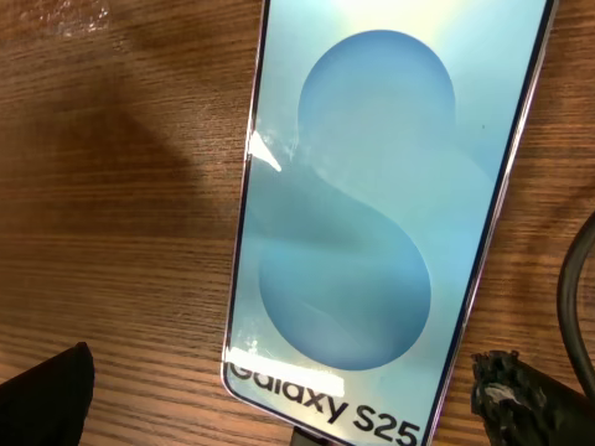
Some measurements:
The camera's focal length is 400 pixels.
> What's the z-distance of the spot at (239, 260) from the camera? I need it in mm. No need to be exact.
I'd estimate 129 millimetres.
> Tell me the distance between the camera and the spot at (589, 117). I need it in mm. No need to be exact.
It's about 96 millimetres away.
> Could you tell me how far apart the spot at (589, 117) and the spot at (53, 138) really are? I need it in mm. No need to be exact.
176 millimetres
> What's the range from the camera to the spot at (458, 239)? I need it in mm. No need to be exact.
The depth is 103 millimetres.
